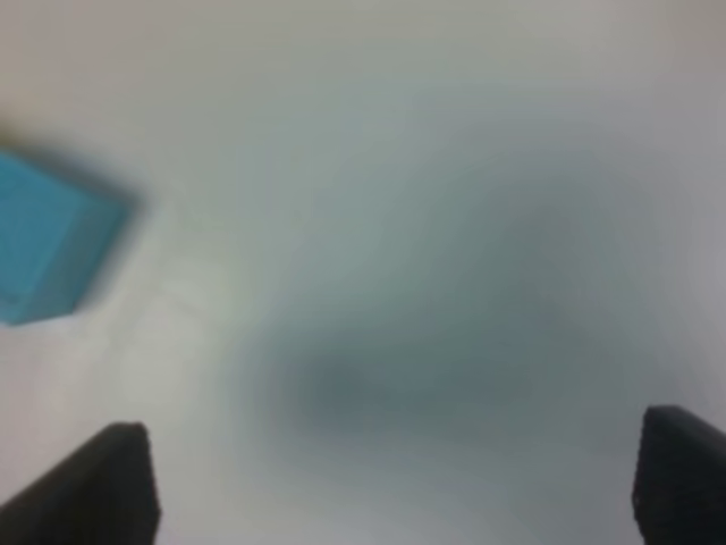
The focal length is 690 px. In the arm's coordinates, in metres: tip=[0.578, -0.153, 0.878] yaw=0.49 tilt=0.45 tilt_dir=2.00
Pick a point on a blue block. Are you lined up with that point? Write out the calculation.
Blue block: pixel (59, 227)
Spot straight below the gripper: (350, 380)
Error right in the picture ~ -0.084 m
Error up in the picture ~ 0.047 m
Picture right, in the arm's axes = (cos(yaw), sin(yaw)) = (cos(0.49), sin(0.49)) = (0.882, 0.471)
Picture up, in the arm's axes = (-sin(yaw), cos(yaw)) = (-0.471, 0.882)
Move = error right * picture right + error up * picture up = -0.084 * (0.882, 0.471) + 0.047 * (-0.471, 0.882) = (-0.096, 0.002) m
New position = tip + move = (0.578, -0.153) + (-0.096, 0.002) = (0.482, -0.151) m
Distance to move = sqrt((-0.096)**2 + 0.002**2) = 0.096 m
Lined up (within 0.02 m)? 0.096 >= 0.02, so no
